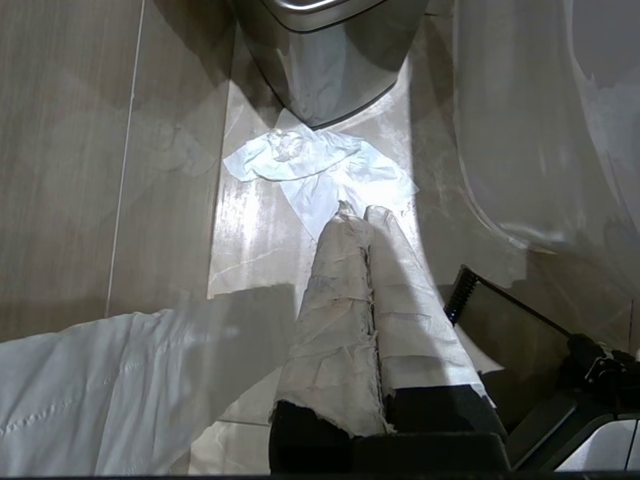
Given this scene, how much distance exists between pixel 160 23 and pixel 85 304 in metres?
0.260

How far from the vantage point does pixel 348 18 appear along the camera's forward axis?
1.184 ft

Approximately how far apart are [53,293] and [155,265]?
0.512 ft

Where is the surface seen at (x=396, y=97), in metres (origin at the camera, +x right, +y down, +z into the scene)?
(0.115, -0.213, 0.656)

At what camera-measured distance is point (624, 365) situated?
464mm

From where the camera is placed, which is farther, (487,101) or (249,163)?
(249,163)

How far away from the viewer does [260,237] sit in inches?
25.11

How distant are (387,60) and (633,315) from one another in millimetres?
520

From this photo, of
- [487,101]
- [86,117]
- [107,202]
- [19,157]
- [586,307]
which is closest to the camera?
[19,157]

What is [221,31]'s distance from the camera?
58.0 cm

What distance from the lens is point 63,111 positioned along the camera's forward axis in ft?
0.902

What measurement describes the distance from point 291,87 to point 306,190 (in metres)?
0.163

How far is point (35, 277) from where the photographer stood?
270 millimetres

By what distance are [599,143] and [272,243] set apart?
1.462 ft

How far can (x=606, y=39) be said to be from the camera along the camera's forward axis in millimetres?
246

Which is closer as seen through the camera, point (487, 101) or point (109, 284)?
point (109, 284)

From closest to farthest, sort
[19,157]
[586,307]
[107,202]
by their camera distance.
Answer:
[19,157]
[107,202]
[586,307]

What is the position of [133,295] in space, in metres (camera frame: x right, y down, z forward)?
(-0.175, 0.053, 0.404)

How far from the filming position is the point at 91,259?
1.084 feet

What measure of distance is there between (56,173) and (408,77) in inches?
20.84

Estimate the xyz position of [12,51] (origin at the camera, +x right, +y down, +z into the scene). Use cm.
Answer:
(-16.3, -10.0, 22.7)

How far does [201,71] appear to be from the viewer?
52.7 cm

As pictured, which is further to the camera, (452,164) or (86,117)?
(452,164)
